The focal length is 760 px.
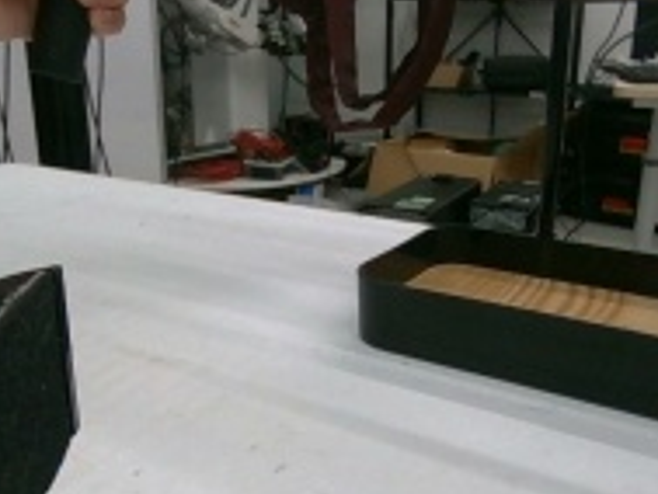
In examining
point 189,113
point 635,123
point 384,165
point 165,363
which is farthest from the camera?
point 189,113

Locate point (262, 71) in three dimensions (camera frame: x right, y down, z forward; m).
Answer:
(-0.286, -0.751, 3.260)

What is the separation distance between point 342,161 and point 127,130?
1.067 m

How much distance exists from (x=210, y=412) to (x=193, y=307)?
10.4cm

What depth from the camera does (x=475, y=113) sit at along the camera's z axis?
129.85 inches

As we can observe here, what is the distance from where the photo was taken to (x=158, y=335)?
33.0 cm

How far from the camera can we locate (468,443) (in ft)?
0.811

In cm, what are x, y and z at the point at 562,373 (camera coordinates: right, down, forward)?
(8.4, 4.6, 27.7)

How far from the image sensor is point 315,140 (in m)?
3.288

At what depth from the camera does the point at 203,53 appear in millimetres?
3011

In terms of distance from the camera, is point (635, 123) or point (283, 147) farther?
point (283, 147)

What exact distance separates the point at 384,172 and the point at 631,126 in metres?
0.863

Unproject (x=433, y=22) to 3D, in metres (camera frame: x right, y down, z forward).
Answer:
(0.044, -0.094, 0.325)

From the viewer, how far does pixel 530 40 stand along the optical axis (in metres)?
3.152

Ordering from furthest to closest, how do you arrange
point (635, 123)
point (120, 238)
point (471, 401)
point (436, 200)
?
point (635, 123)
point (436, 200)
point (120, 238)
point (471, 401)

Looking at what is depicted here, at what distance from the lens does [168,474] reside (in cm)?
23.0

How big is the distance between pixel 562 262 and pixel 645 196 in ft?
5.107

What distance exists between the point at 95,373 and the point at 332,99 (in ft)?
0.526

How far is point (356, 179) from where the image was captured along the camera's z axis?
3.235 meters

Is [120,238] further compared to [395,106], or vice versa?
[120,238]

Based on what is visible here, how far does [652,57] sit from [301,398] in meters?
1.718

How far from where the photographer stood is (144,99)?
8.184 feet

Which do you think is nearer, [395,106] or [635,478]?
[635,478]
